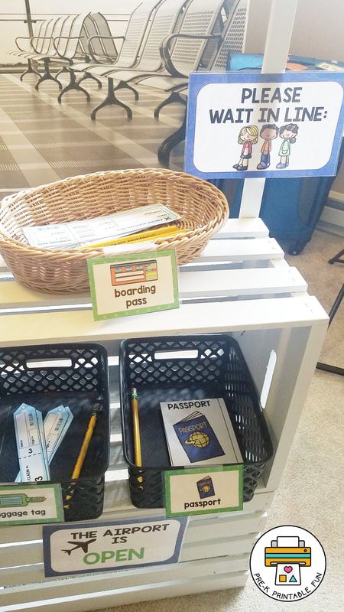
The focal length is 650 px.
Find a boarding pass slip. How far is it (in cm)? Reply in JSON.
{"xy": [98, 227], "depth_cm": 89.7}
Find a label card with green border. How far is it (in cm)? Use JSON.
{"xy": [133, 284], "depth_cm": 78.2}
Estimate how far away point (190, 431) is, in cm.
99.0
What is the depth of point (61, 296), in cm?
82.1
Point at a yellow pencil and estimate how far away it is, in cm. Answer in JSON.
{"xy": [84, 447], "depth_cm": 94.1}
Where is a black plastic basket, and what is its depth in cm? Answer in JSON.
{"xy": [186, 385], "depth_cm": 109.2}
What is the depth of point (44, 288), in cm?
81.4
